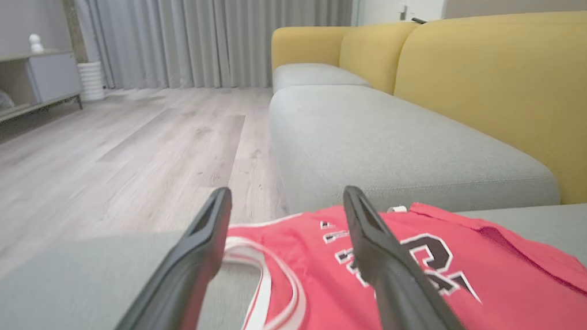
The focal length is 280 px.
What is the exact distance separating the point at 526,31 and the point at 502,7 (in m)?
0.59

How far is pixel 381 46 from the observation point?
66.62 inches

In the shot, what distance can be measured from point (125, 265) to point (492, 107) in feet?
3.33

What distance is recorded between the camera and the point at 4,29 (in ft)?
6.40

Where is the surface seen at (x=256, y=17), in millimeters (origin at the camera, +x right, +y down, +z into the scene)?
(-431, -1693, 3238)

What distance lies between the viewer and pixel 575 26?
65.0 cm

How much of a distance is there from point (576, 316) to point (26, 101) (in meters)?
2.78

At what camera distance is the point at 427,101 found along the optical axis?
1226mm

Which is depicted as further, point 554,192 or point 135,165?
point 135,165

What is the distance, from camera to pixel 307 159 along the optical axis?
68.3 cm

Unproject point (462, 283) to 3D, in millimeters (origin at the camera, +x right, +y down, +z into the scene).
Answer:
(156, 110, 256)

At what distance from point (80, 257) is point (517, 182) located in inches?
30.31

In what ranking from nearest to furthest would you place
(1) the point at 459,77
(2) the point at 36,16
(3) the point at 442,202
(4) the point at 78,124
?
(3) the point at 442,202, (1) the point at 459,77, (4) the point at 78,124, (2) the point at 36,16

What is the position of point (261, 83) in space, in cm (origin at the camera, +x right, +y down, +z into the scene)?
(-39.8, -101.5, 353.2)

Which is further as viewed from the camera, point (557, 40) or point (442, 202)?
point (557, 40)

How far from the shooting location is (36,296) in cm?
25.9

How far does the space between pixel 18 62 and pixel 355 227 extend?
2645 mm

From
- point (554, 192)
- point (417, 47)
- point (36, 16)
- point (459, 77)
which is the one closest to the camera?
point (554, 192)

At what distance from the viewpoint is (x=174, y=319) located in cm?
5.9

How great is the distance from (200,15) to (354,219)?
12.085ft

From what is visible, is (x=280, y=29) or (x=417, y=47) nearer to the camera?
(x=417, y=47)

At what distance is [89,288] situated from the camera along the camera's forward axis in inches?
10.55

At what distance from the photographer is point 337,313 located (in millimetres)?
231
